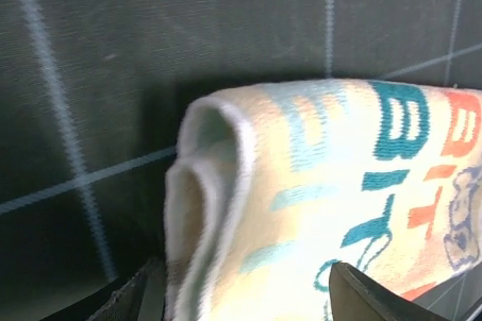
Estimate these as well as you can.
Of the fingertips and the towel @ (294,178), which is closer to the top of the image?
the towel @ (294,178)
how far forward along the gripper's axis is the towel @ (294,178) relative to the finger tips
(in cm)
2.1
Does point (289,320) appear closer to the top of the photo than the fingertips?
no
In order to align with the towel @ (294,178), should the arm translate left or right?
right
